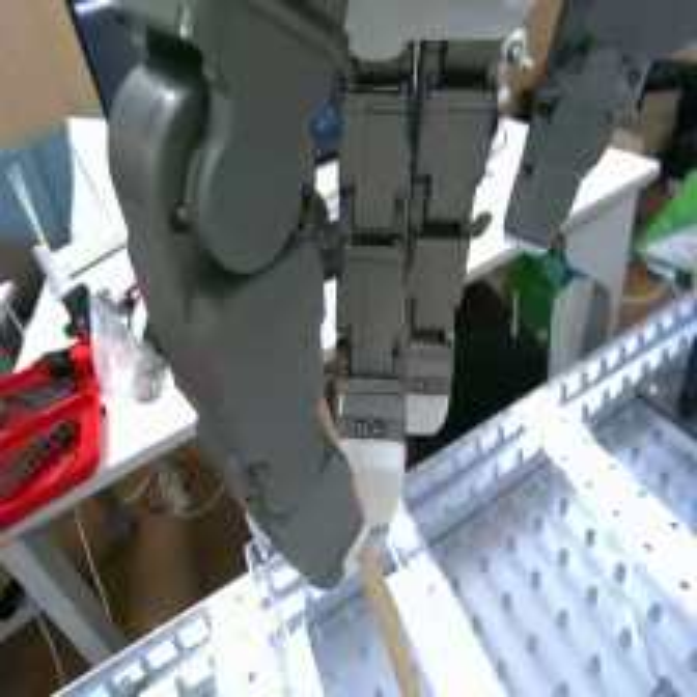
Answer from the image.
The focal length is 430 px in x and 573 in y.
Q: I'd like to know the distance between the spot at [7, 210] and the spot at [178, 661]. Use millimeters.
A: Straight line: 2173 mm.
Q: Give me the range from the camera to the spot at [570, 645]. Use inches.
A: It's about 10.7 in away.
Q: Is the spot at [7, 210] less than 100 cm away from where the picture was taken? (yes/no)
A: no
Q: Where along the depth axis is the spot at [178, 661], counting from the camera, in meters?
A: Approximately 0.324 m.
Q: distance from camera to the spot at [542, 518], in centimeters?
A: The spot at [542, 518] sits about 33.3 cm away.
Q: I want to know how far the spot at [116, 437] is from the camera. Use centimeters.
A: Looks like 60.5 cm.
